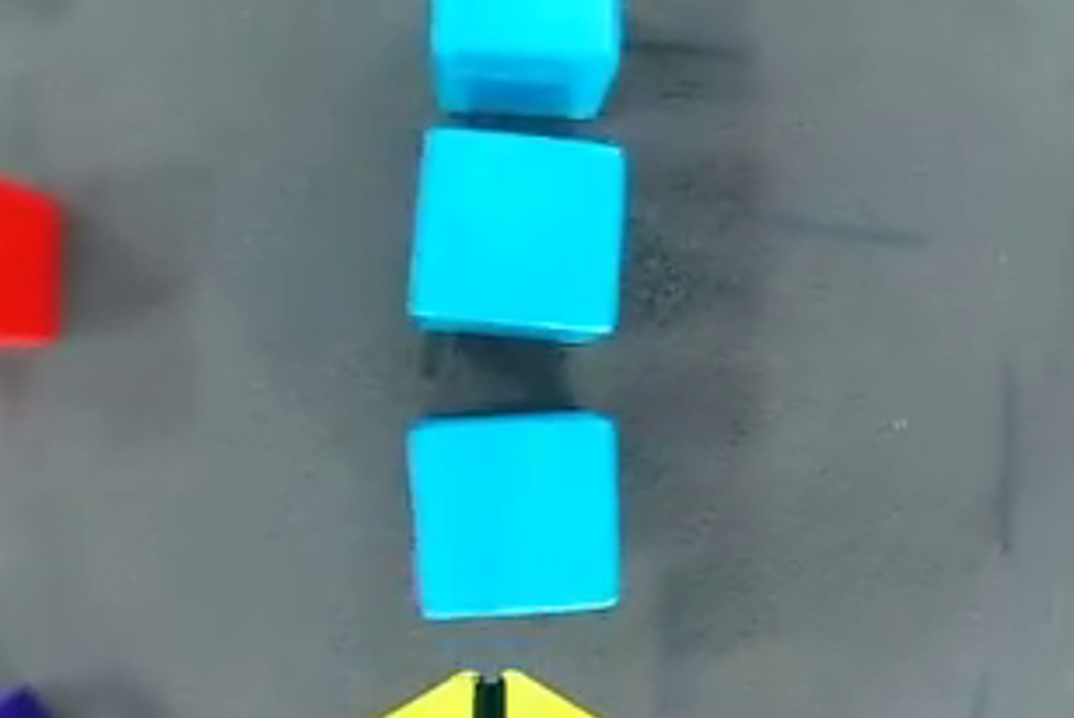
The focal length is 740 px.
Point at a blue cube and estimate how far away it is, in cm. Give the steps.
Position in the image: (512, 492)
Opposite edges: (415, 520), (618, 511)
Span in the image = √((618 − 415)² + (520 − 511)²) = 203 px
Real span ≈ 3.0 cm
Depth = focal length × real span ÷ span in the image = 740 × 3.0 ÷ 203 = 10.9 cm
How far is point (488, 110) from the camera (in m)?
0.132
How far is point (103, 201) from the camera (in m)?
0.132
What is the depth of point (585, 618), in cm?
14.0
